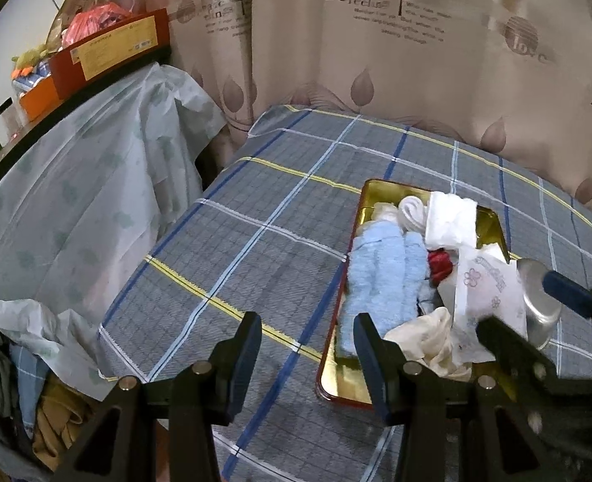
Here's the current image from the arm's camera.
Input: How far does point (x=393, y=72) lie from the point of view of this shot, in centimeters? Format: JSON
Output: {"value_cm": 39.5}
Input: Determine the additional camera distance of point (x=108, y=168) over point (x=351, y=296). (Unit: centimeters) Format: JSON
Output: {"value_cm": 31.9}
Input: Tell me the distance from the viewpoint to point (x=343, y=185). (Unit: centimeters) Format: JSON
Output: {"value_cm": 35.4}
Input: What's the 3D distance point (x=343, y=185) to point (x=171, y=317), in centimeters? Format: JSON
Output: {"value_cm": 27.7}
